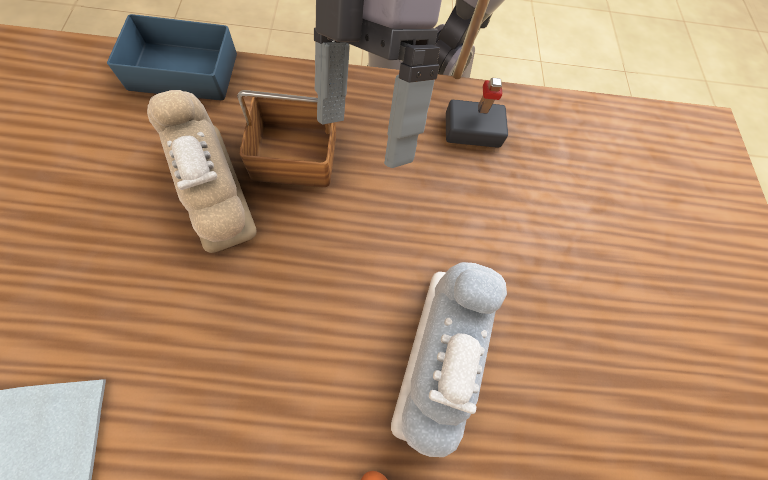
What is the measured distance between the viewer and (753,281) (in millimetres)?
480

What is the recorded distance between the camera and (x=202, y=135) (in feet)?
1.282

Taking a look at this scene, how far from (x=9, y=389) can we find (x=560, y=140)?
700 millimetres

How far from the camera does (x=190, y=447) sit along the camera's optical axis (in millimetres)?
353

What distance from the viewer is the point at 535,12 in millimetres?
1701

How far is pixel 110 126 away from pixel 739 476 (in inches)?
32.66

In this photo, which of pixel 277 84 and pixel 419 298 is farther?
pixel 277 84

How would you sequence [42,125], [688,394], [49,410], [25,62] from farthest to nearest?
1. [25,62]
2. [42,125]
3. [688,394]
4. [49,410]

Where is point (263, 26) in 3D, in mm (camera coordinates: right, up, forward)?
(-491, 870, 1507)

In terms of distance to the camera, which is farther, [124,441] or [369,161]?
[369,161]

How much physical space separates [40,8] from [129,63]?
4.960ft

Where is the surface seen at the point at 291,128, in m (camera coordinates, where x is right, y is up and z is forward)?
(-0.124, 0.149, 0.495)

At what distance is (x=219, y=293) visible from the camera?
0.409m

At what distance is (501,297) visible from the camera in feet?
1.066

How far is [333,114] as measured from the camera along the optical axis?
1.238 ft

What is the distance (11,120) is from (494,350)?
652 mm

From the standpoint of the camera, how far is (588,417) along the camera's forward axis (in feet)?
1.305

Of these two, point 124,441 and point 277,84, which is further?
point 277,84

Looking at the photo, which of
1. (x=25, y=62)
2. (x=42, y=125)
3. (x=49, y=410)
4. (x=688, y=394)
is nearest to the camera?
(x=49, y=410)

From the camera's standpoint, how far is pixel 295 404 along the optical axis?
0.375 m

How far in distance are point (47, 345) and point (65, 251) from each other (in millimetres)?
101

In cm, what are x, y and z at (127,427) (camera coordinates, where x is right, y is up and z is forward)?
(-24.5, -17.9, 35.4)

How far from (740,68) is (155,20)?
7.649 ft
